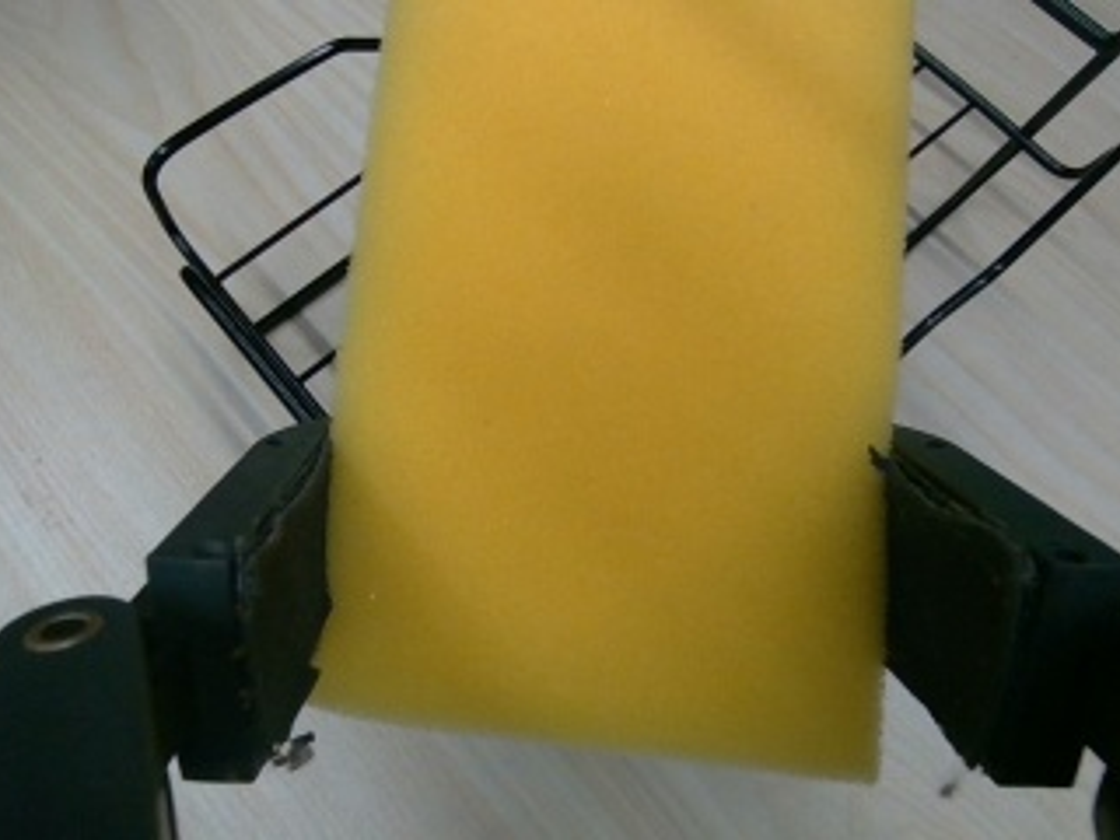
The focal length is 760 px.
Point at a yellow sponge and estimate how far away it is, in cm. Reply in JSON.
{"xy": [624, 337], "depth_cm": 9.0}
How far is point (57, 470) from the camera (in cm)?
20.7
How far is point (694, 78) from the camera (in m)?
0.092
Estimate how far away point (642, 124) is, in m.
0.092
